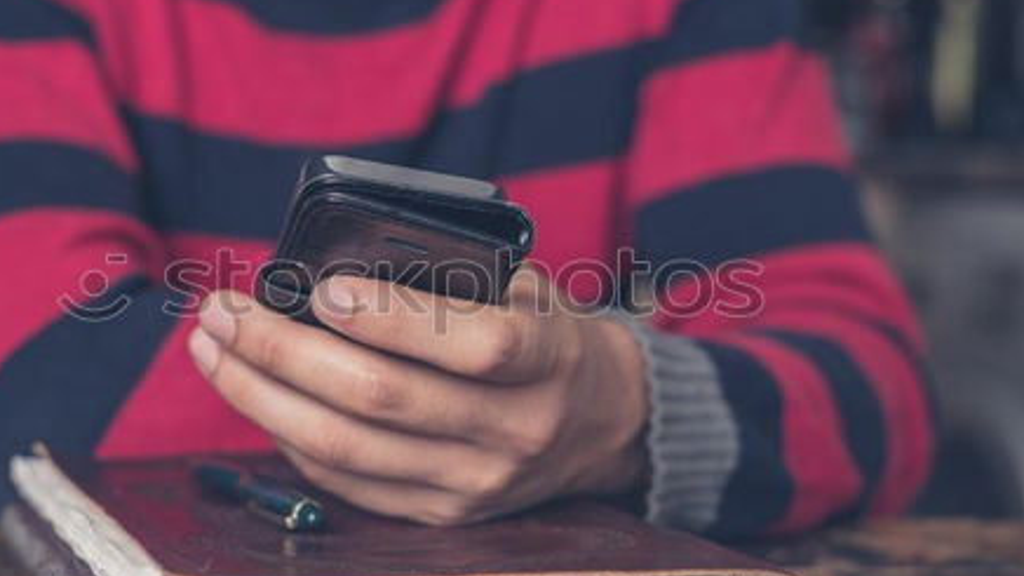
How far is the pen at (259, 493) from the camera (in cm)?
97.7
